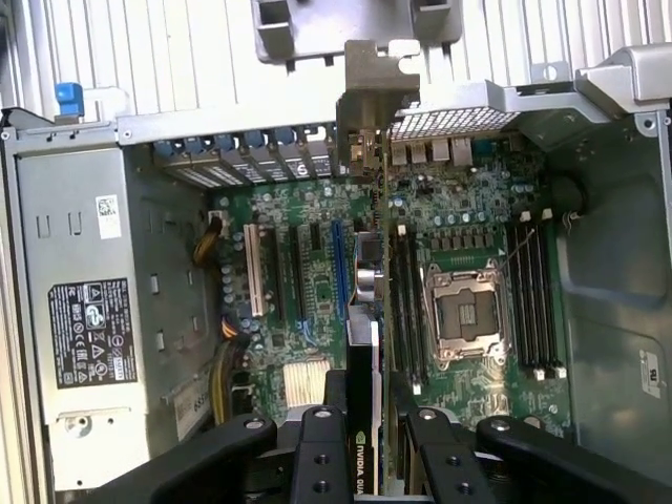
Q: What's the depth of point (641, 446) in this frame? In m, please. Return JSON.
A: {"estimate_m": 0.300}
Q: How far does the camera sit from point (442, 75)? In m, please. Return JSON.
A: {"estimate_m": 0.411}
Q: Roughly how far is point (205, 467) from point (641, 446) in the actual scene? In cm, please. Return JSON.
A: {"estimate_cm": 33.9}
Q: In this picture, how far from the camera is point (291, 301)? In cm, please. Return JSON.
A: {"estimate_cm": 39.7}
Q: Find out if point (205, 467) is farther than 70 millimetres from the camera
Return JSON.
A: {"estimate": true}
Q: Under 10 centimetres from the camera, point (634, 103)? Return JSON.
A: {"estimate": false}
